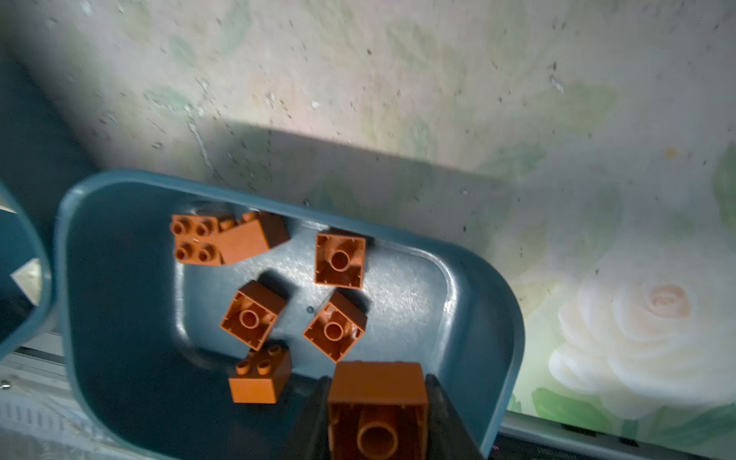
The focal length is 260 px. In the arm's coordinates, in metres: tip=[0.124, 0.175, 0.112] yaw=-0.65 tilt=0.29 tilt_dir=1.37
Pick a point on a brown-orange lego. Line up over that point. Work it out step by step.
Brown-orange lego: at (377, 398)
Going straight down, the gripper lands at: (371, 388)
Offset right in the image ≈ 0.004 m
Offset up in the image ≈ 0.014 m (measured parallel to the ground, though from here the point appears below the landing spot)
Image right, in the arm's axes = (cos(yaw), sin(yaw)) = (cos(-0.65), sin(-0.65)) = (0.796, -0.605)
Image up, in the arm's axes = (-sin(yaw), cos(yaw)) = (0.605, 0.796)
Move = offset right · image right + offset up · image up = 0.004 · (0.796, -0.605) + 0.014 · (0.605, 0.796) = (0.012, 0.009) m
Goal = tip + move = (0.124, 0.175) + (0.012, 0.009) = (0.136, 0.184) m
Length of the move = √(0.012² + 0.009²) = 0.015 m
Lined up before moving (within 0.02 m)? 0.015 < 0.02, so yes
